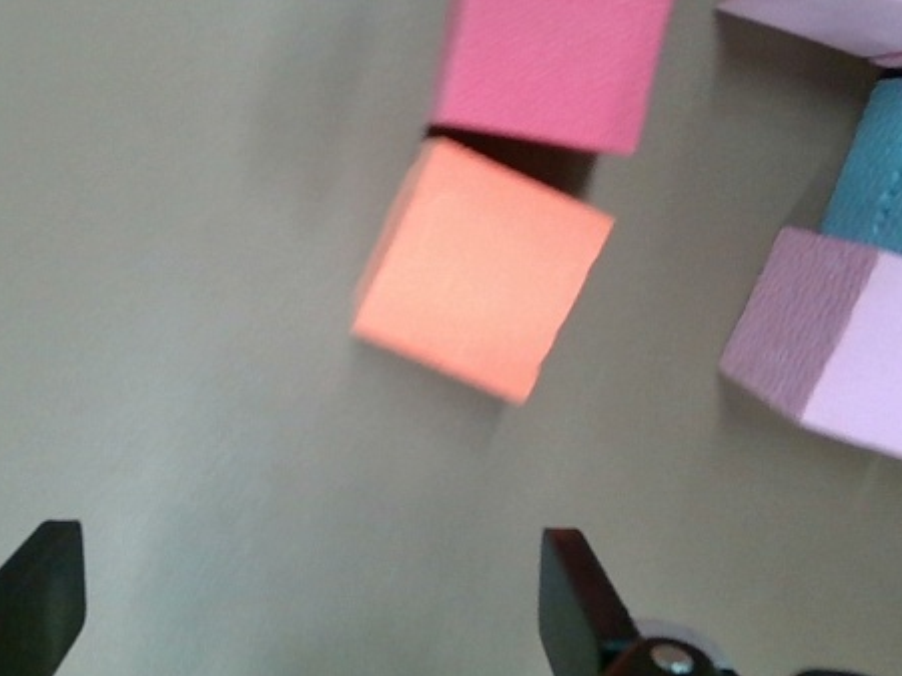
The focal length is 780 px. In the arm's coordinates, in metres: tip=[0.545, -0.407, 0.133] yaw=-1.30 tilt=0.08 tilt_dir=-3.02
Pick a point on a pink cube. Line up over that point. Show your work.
Pink cube: pixel (564, 1)
Where the gripper would land: (340, 375)
Gap right in the picture: about 0.069 m
Gap up in the picture: about 0.127 m
Picture right, in the arm's axes = (cos(yaw), sin(yaw)) = (cos(-1.30), sin(-1.30)) = (0.267, -0.964)
Picture up, in the arm's axes = (-sin(yaw), cos(yaw)) = (0.964, 0.267)
Move = gap right * picture right + gap up * picture up = 0.069 * (0.267, -0.964) + 0.127 * (0.964, 0.267) = (0.141, -0.033) m
New position = tip + move = (0.545, -0.407) + (0.141, -0.033) = (0.686, -0.440) m
Distance to move = sqrt(0.141^2 + (-0.033)^2) = 0.145 m
Already lined up (within 0.02 m)? 0.145 >= 0.02, so no
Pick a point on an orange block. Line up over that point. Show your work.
Orange block: pixel (484, 257)
Where the gripper would land: (340, 375)
Gap right in the picture: about 0.046 m
Gap up in the picture: about 0.054 m
Picture right, in the arm's axes = (cos(yaw), sin(yaw)) = (cos(-1.30), sin(-1.30)) = (0.267, -0.964)
Picture up, in the arm's axes = (-sin(yaw), cos(yaw)) = (0.964, 0.267)
Move = gap right * picture right + gap up * picture up = 0.046 * (0.267, -0.964) + 0.054 * (0.964, 0.267) = (0.064, -0.030) m
New position = tip + move = (0.545, -0.407) + (0.064, -0.030) = (0.609, -0.437) m
Distance to move = sqrt(0.064^2 + (-0.030)^2) = 0.071 m
Already lined up (within 0.02 m)? 0.071 >= 0.02, so no
